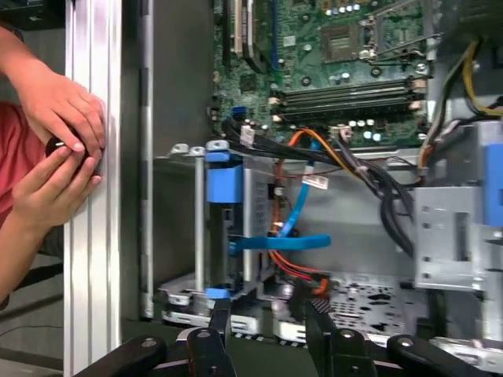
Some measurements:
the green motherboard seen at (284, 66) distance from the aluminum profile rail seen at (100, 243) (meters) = 0.38
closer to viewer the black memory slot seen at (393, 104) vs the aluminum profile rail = black memory slot
